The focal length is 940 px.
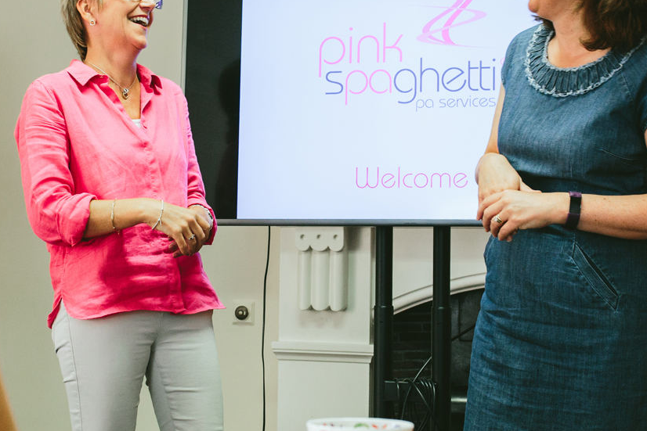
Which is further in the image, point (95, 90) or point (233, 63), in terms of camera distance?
point (233, 63)

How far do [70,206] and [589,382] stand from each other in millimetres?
1112

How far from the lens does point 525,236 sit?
148 cm

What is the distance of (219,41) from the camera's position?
2.77 metres

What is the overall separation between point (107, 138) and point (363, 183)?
32.2 inches

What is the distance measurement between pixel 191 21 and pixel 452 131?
84 centimetres

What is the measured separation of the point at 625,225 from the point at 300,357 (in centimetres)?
204

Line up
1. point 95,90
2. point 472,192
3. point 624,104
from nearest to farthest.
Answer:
point 624,104
point 95,90
point 472,192

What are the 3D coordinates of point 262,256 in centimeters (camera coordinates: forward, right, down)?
(359, -24, 16)

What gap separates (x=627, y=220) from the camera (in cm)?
139

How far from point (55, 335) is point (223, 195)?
2.69 feet

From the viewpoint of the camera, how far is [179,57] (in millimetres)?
3701

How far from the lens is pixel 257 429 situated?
359 cm

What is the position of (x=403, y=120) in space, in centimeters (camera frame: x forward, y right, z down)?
(266, 23, -27)

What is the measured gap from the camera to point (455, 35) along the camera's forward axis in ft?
8.66

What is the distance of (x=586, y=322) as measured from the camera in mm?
1408

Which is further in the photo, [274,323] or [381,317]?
[274,323]

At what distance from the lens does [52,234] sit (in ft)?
6.57

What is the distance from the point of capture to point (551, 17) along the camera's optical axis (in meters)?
1.57

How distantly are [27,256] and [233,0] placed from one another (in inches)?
64.0

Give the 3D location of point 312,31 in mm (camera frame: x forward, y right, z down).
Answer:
(2727, -34, -535)

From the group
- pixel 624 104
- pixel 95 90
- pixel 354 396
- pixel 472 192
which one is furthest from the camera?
pixel 354 396
